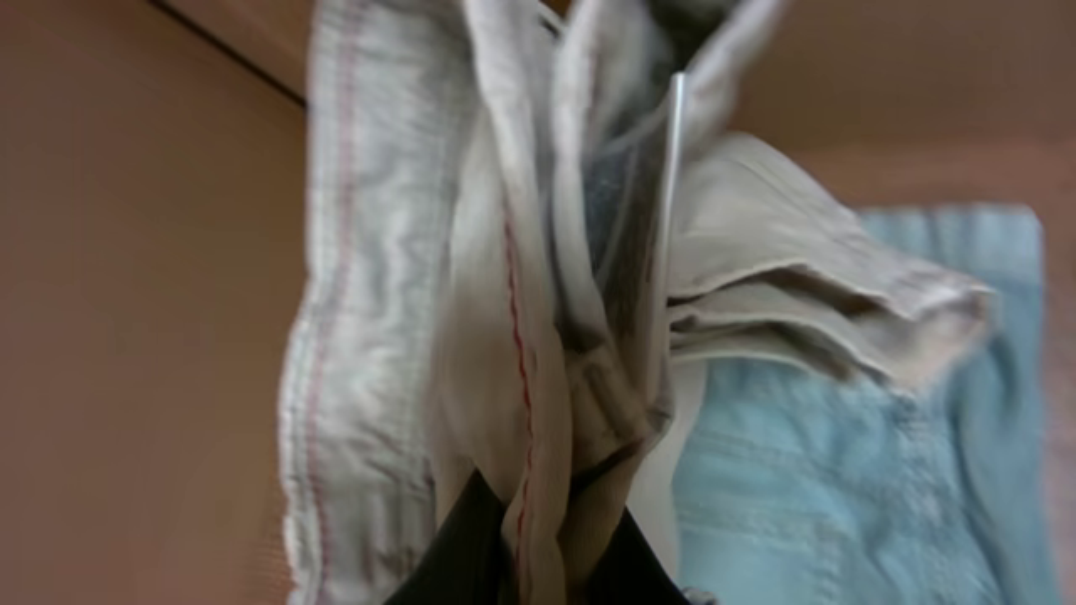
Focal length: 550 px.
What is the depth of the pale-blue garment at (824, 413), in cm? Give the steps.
Physical size ≈ 16.3 cm
Opposite edges: (698, 420), (1043, 403)
Size in pixels = sqrt((1043 - 698)^2 + (420 - 403)^2) = 345 px
Depth = focal length * physical size / size in pixels = 550 * 16.3 / 345 = 26.0 cm
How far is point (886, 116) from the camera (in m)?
0.29
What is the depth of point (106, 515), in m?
0.28
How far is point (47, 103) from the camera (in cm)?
26.2
